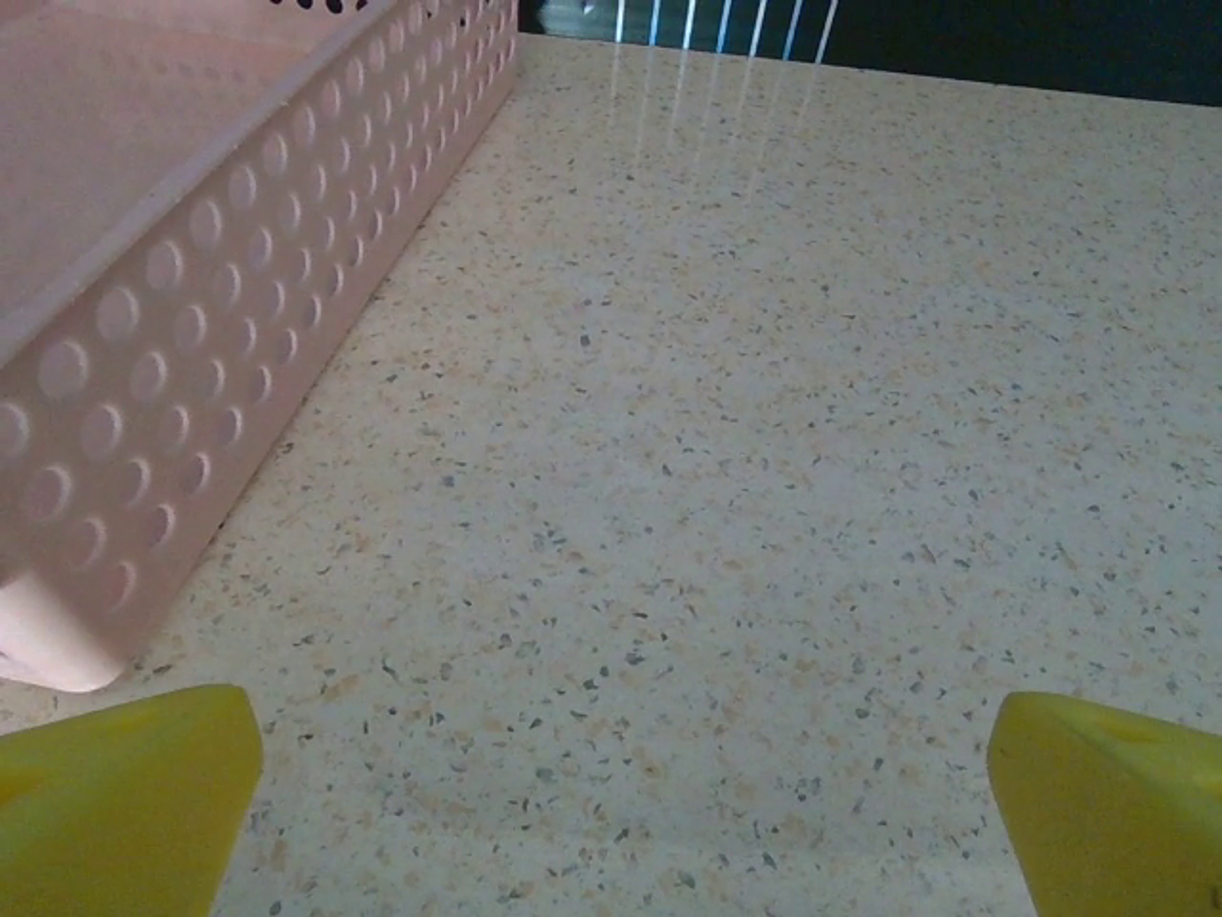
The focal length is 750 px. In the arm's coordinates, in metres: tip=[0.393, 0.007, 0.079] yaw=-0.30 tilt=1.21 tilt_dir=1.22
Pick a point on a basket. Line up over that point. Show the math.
Basket: at (226, 167)
Spot straight below the gripper: (583, 867)
Error right in the image ≈ -0.082 m
Error up in the image ≈ 0.106 m
Image right, in the arm's axes = (cos(yaw), sin(yaw)) = (cos(-0.30), sin(-0.30)) = (0.955, -0.296)
Image up, in the arm's axes = (-sin(yaw), cos(yaw)) = (0.296, 0.955)
Move = error right * image right + error up * image up = -0.082 * (0.955, -0.296) + 0.106 * (0.296, 0.955) = (-0.047, 0.126) m
Target = tip + move = (0.393, 0.007) + (-0.047, 0.126) = (0.346, 0.133) m
Distance to move = sqrt((-0.047)^2 + 0.126^2) = 0.134 m
Lined up to begin with (within 0.02 m)? 0.134 >= 0.02, so no
